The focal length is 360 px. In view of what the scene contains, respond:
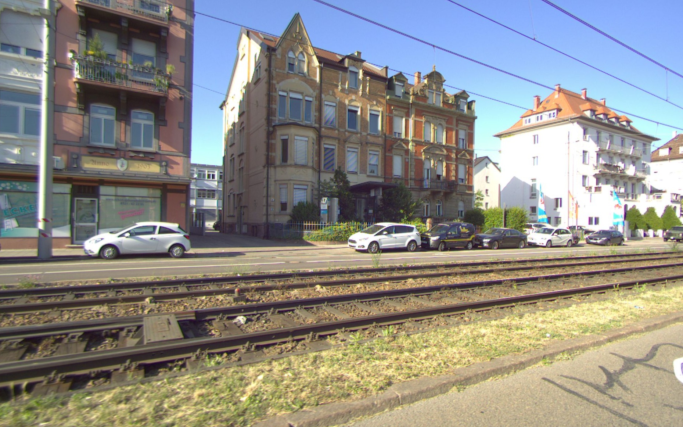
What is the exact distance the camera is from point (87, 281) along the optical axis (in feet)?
23.8

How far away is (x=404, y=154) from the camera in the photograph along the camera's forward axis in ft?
117

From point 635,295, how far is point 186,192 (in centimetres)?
1946

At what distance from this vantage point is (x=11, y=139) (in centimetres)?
1635

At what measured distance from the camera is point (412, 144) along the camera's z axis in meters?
35.8

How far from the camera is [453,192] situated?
128 ft

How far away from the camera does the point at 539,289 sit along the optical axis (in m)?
8.35

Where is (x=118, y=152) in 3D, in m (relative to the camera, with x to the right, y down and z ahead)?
(-11.37, -2.98, 18.49)

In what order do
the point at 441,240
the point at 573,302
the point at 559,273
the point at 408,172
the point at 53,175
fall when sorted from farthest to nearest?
the point at 408,172 → the point at 441,240 → the point at 53,175 → the point at 559,273 → the point at 573,302

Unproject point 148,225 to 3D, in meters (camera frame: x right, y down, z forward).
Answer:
(-8.27, 0.50, 15.53)

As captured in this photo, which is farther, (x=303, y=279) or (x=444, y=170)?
(x=444, y=170)

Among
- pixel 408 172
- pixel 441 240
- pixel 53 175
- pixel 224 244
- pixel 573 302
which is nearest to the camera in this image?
pixel 573 302

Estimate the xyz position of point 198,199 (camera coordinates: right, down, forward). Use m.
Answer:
(-25.77, -2.36, 64.97)

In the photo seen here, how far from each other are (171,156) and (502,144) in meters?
55.2

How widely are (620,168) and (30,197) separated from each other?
72171 millimetres

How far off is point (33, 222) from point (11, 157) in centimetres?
291

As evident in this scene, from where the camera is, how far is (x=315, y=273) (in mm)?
9526

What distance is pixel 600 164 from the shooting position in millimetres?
52889

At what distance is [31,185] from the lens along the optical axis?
54.7 feet

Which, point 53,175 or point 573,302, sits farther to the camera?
point 53,175

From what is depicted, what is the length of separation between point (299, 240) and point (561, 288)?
18.4 m

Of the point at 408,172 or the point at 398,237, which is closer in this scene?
the point at 398,237

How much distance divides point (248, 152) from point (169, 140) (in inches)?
519
